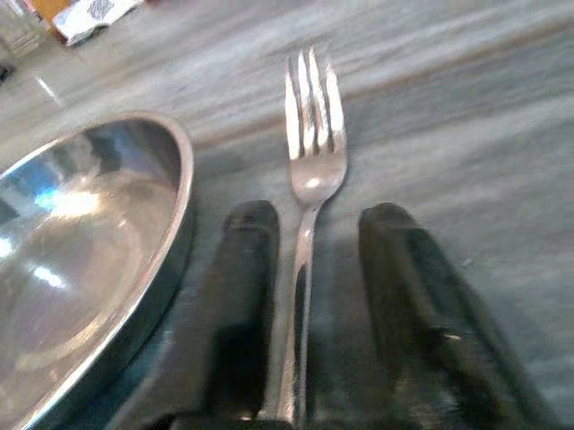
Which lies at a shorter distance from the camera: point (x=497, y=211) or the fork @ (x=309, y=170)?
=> point (x=497, y=211)
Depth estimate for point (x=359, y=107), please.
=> approx. 159 mm
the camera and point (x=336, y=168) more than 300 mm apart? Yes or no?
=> no
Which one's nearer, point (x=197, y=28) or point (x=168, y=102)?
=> point (x=168, y=102)
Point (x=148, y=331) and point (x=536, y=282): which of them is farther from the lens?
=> point (x=148, y=331)
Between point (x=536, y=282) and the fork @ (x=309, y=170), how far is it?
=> approx. 79 mm
